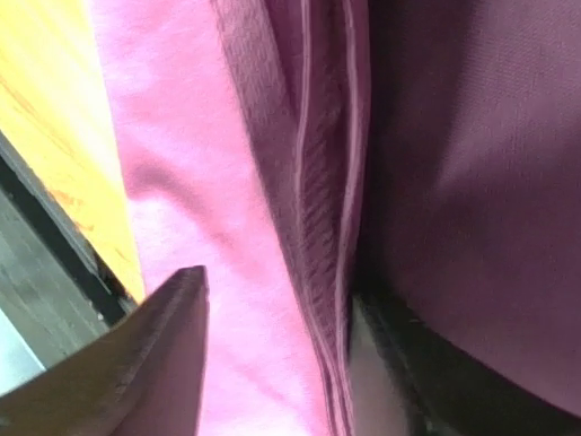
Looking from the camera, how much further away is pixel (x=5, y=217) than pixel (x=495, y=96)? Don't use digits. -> Twenty-two centimetres.
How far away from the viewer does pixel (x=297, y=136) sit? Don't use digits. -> Twelve centimetres.
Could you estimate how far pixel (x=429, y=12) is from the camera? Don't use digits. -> Eleven centimetres.
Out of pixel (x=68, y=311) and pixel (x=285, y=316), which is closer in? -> Pixel (x=285, y=316).
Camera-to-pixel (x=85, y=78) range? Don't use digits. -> Twenty centimetres.
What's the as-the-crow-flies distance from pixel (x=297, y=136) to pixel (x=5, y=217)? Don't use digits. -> Twenty-four centimetres.
